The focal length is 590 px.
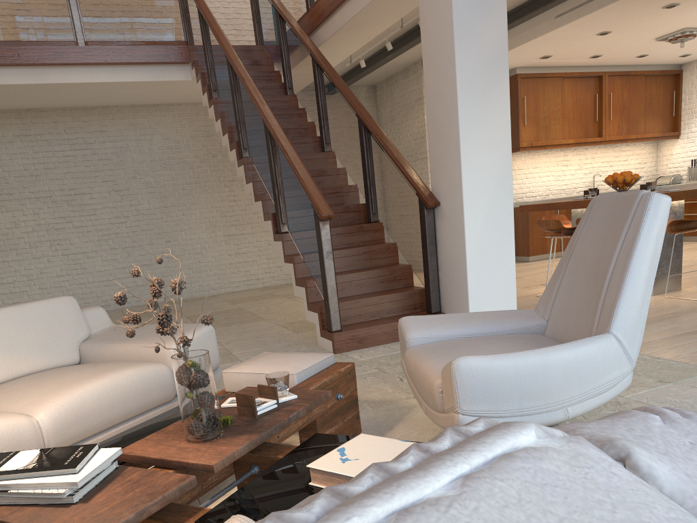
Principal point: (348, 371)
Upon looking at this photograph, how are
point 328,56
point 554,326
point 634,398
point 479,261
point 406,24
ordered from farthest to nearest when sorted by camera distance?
point 328,56 > point 406,24 > point 479,261 > point 634,398 > point 554,326

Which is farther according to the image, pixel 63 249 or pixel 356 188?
pixel 63 249

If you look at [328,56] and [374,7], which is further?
[328,56]

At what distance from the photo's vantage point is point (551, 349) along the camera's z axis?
6.61 feet

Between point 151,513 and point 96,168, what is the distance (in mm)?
8400

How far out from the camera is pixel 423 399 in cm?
244

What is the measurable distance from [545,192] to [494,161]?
5.98 meters

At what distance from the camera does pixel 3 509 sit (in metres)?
1.55

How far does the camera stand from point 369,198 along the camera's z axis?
5.56 metres

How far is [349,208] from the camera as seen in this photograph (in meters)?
5.69

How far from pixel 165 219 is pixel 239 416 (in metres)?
7.77

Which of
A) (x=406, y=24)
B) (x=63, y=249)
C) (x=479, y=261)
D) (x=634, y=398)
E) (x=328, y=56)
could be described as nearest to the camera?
(x=634, y=398)

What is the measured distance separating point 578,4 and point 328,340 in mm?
4979

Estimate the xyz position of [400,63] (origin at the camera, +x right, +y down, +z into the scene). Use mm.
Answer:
(757, -4482, 8626)

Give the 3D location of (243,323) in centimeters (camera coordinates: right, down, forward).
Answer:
(-115, -54, 649)

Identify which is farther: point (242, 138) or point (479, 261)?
point (242, 138)

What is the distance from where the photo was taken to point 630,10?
6.40m

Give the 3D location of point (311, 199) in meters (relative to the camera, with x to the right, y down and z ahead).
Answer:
(-0.27, -1.28, 4.40)

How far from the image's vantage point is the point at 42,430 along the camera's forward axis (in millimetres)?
2409

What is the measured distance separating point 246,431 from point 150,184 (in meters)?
8.00

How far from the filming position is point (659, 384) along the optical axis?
10.2ft

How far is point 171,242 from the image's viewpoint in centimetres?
914

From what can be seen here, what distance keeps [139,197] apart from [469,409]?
8182 millimetres
